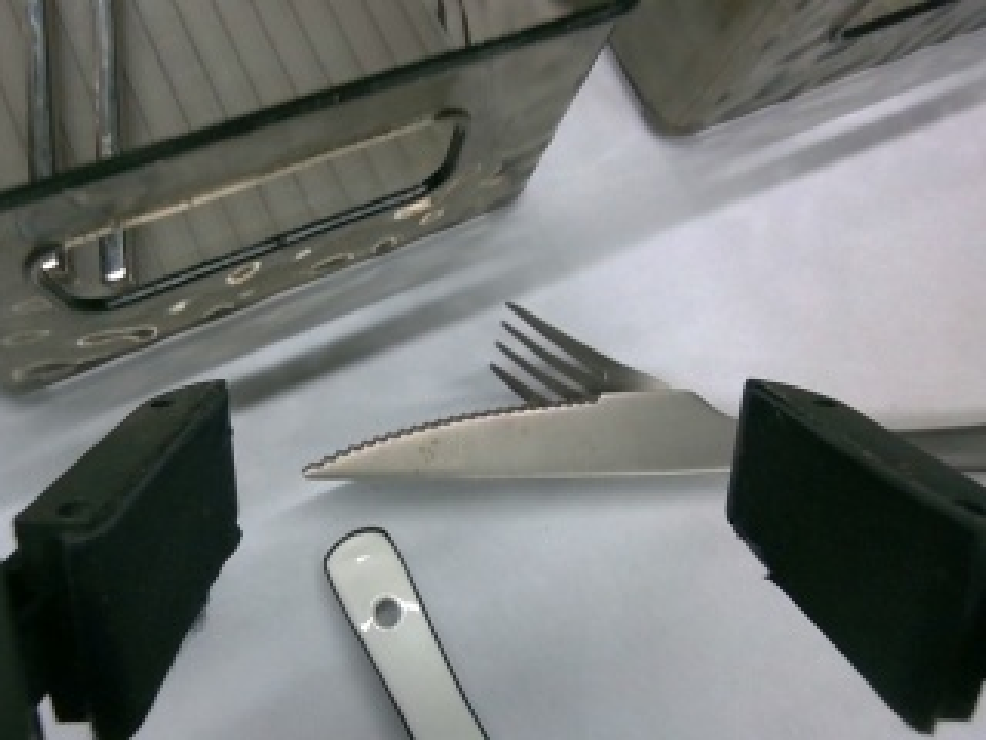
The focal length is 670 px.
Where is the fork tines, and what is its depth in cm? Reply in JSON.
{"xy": [559, 362], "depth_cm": 17.8}
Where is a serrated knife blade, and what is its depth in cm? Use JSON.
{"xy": [519, 442], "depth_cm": 15.6}
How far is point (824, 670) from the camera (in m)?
0.17
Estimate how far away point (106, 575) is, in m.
0.06
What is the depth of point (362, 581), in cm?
15.8
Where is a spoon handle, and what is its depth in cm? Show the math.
Location: (395, 633)
Endpoints: (372, 659), (432, 629)
Apparent size = √((432 - 372)² + (659 - 629)²) = 67 px
Actual size ≈ 1.6 cm
Depth = focal length × actual size / apparent size = 670 × 1.6 / 67 = 16.0 cm
